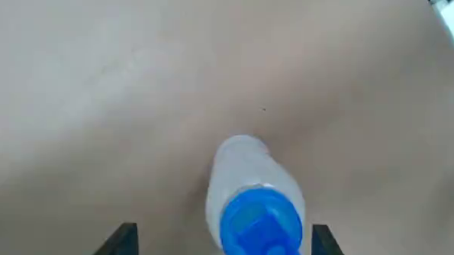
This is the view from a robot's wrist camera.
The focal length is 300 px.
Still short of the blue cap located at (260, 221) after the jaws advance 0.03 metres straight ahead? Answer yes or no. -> Yes
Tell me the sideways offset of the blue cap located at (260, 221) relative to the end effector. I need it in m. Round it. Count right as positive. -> 0.02
